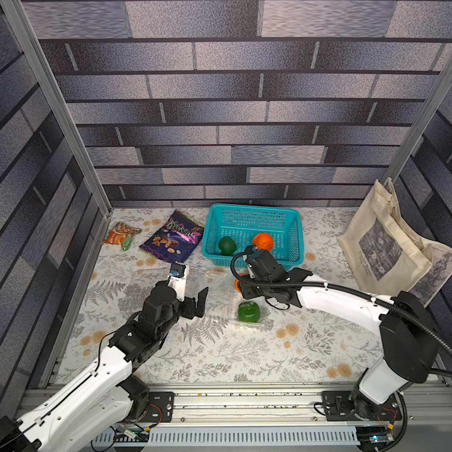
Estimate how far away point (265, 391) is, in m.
0.80
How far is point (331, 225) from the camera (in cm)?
117.9
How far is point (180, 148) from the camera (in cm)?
105.4
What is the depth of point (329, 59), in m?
0.83
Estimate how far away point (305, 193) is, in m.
1.23
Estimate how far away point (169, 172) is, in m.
1.13
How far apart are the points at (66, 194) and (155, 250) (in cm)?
36.2
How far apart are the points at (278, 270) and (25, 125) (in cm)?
79.3
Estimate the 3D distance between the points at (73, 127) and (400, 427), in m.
1.32
